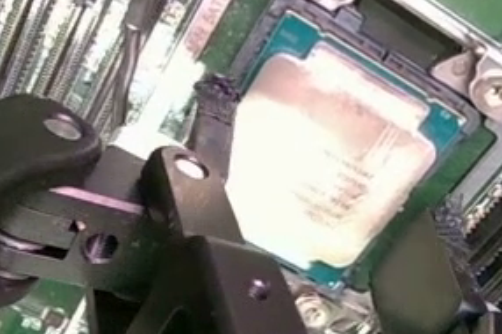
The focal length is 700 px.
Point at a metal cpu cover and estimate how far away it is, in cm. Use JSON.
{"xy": [339, 130], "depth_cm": 14.8}
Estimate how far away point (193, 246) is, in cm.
8.9
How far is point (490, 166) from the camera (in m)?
0.157
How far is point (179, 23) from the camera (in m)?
0.144
